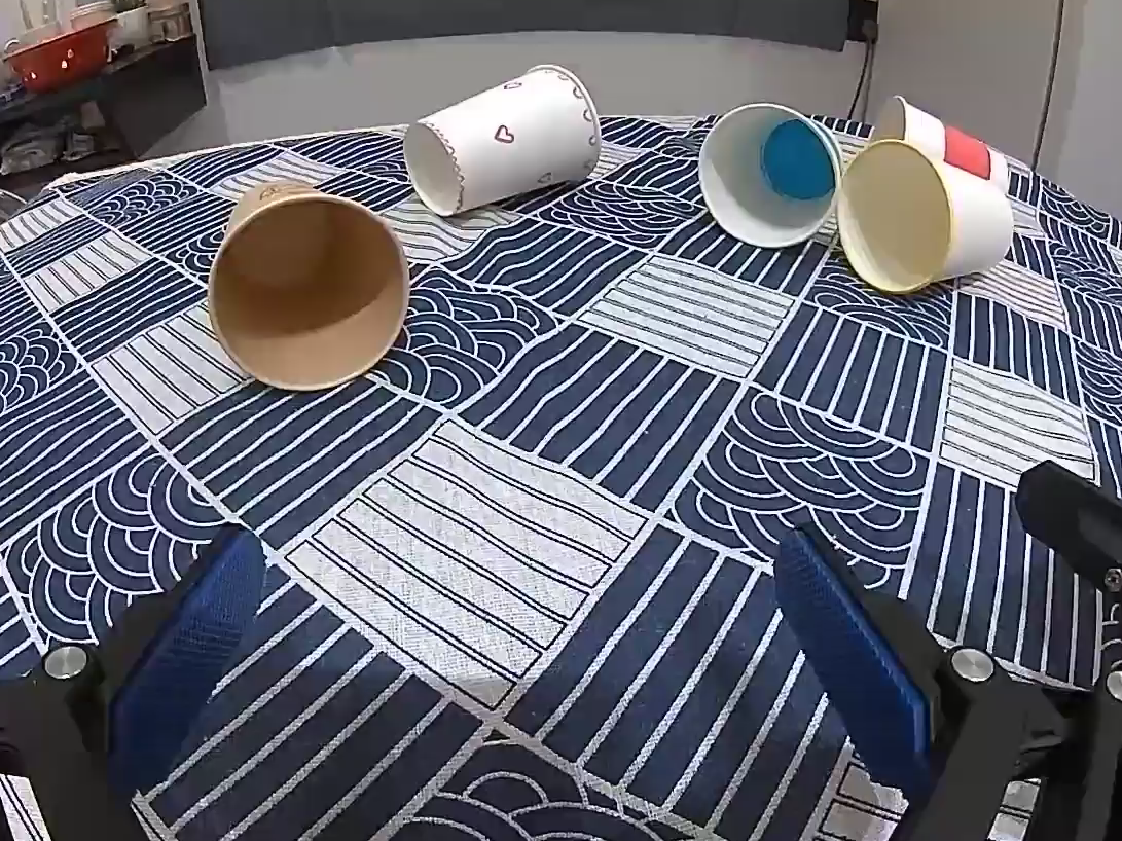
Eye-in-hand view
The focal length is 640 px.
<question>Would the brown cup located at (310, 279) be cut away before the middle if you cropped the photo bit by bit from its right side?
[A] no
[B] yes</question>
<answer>A</answer>
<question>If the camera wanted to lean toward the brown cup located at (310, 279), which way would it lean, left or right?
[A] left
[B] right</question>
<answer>A</answer>
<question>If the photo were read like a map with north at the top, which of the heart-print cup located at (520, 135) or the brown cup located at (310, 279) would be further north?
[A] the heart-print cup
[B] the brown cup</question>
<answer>A</answer>
